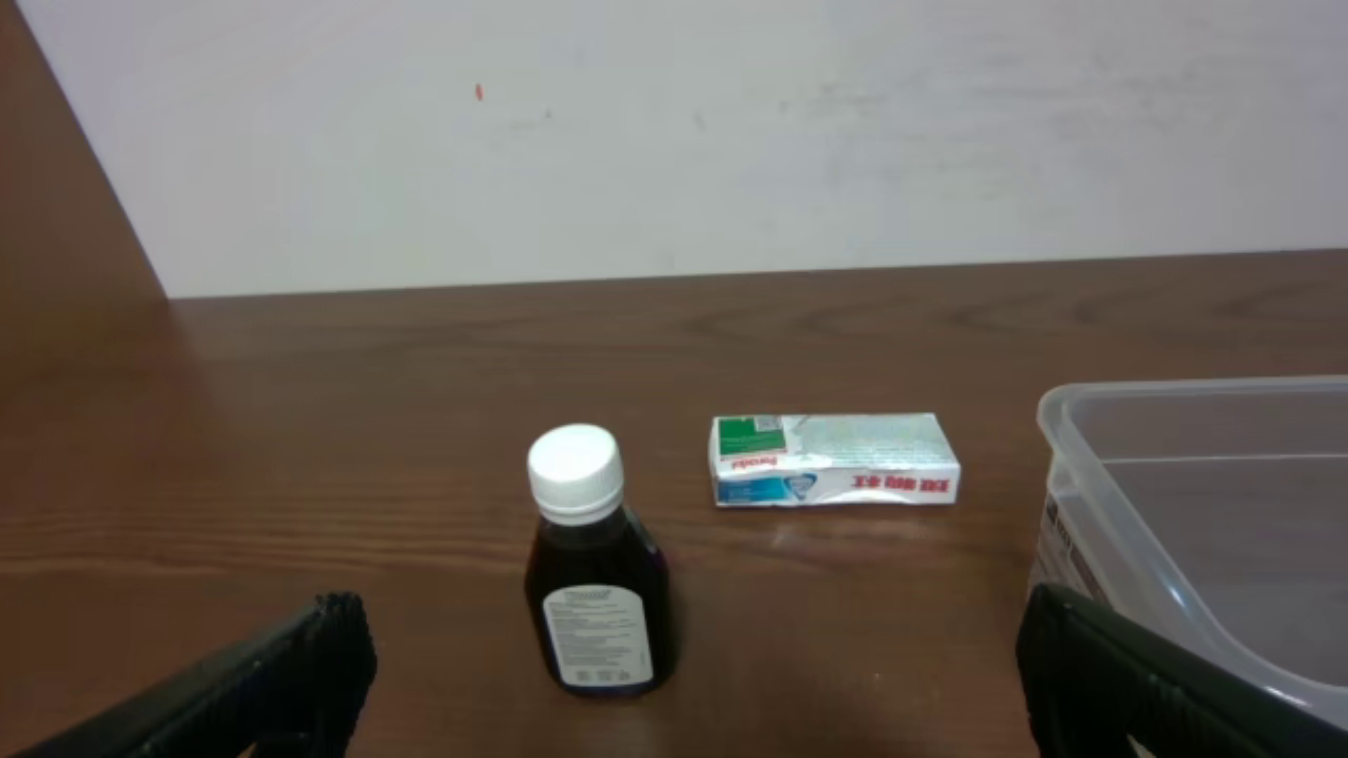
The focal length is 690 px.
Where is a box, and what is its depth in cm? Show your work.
Pixel: (784, 460)
Edge pixels: (710, 461), (955, 458)
Size in the image = √((955 − 710)² + (461 − 458)²) = 245 px
Physical size ≈ 11.9 cm
Depth = focal length × physical size ÷ size in the image = 690 × 11.9 ÷ 245 = 33.5 cm
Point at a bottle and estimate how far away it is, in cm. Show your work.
Pixel: (597, 580)
Edge pixels: (530, 565), (662, 555)
Size in the image = √((662 − 530)² + (565 − 555)²) = 132 px
Physical size ≈ 4.7 cm
Depth = focal length × physical size ÷ size in the image = 690 × 4.7 ÷ 132 = 24.6 cm
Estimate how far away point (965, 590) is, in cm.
29.9
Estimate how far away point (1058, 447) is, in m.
0.23
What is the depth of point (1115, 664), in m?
0.07
